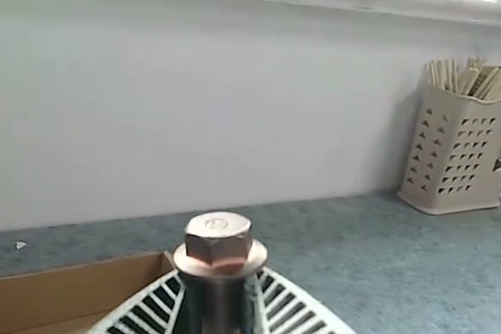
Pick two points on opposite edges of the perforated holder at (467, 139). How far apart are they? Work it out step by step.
Actual size ≈ 15.9 cm
Edges: (452, 212), (480, 100)
Size in pixels = √((480 − 452)² + (212 − 100)²) = 115 px
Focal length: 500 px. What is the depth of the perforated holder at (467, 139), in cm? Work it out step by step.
Distance = focal length × actual size / size in pixels = 500 × 15.9 / 115 = 69.1 cm
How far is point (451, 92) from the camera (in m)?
0.63
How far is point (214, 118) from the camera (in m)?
0.55
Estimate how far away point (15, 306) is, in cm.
36.7
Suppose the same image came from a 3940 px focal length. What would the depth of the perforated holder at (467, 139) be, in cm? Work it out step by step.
Distance = focal length × actual size / size in pixels = 3940 × 15.9 / 115 = 544.7 cm
